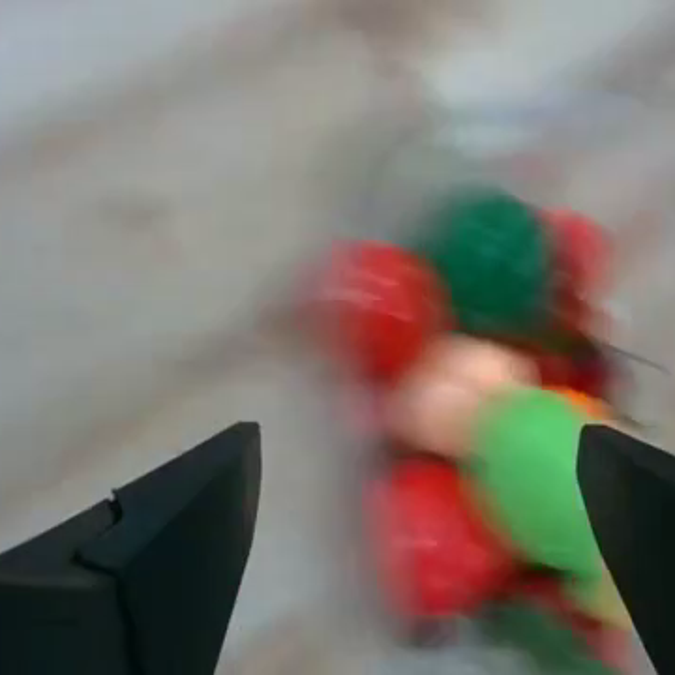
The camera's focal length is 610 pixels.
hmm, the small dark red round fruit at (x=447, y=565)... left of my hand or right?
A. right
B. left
A. right

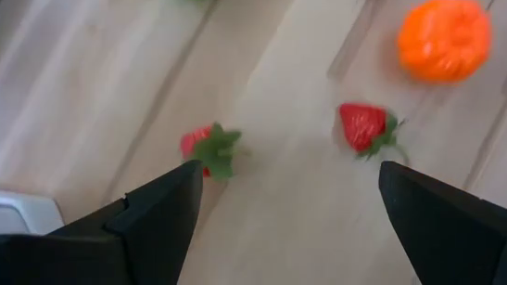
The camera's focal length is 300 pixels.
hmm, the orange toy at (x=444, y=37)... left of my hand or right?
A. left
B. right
B. right

